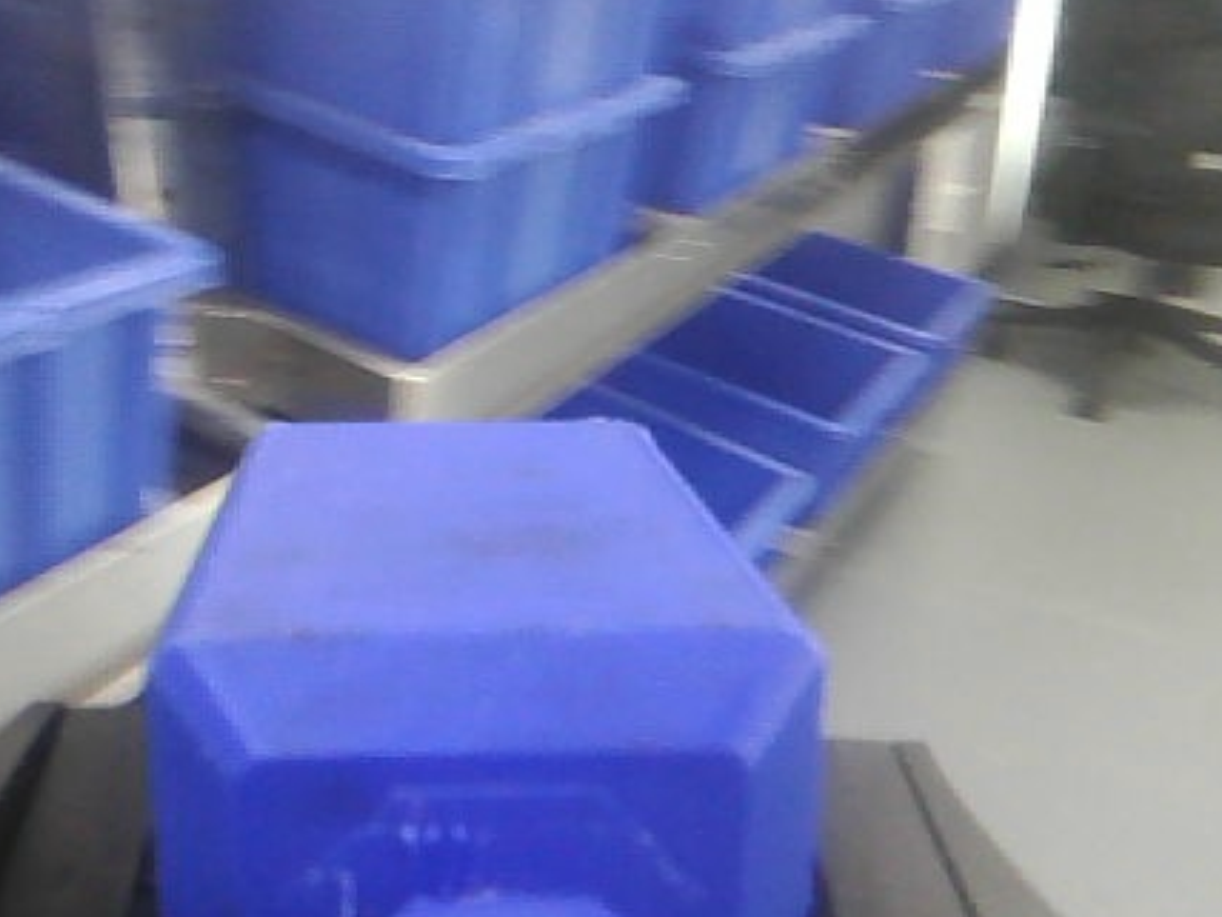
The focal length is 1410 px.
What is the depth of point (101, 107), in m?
0.84
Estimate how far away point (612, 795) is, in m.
0.08
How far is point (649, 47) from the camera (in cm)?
112.9
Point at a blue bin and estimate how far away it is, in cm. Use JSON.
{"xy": [483, 698], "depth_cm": 8.5}
